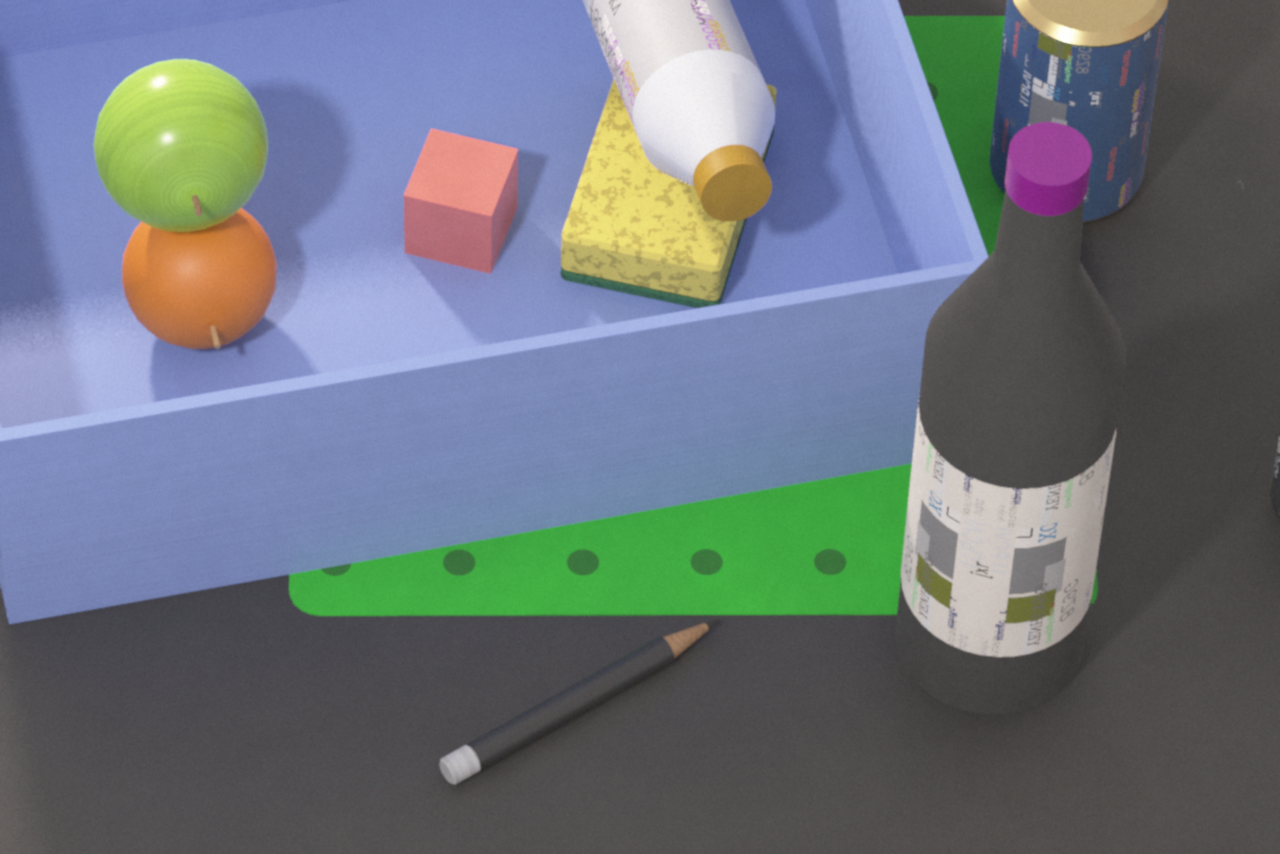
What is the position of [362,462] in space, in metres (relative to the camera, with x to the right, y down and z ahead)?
(-0.110, 0.014, 2.261)

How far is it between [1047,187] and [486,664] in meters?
0.361

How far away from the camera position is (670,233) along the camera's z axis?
2.380m

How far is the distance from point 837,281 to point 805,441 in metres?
0.108

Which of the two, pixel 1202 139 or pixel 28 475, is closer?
pixel 28 475

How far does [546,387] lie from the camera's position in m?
2.251

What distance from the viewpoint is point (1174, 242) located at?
95.50 inches

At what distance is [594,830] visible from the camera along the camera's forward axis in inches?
88.12

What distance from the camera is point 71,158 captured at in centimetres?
243.5

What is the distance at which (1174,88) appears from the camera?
247.8 cm

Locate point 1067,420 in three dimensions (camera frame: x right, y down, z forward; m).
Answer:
(0.159, -0.002, 2.129)

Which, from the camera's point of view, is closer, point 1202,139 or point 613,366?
point 613,366

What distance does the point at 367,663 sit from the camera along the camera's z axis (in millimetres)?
2284

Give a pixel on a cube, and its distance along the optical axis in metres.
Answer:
(460, 201), 2.376 metres

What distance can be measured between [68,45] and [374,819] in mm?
420

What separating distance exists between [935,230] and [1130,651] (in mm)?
188

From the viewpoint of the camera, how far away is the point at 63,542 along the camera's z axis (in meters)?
2.257

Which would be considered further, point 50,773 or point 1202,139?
point 1202,139
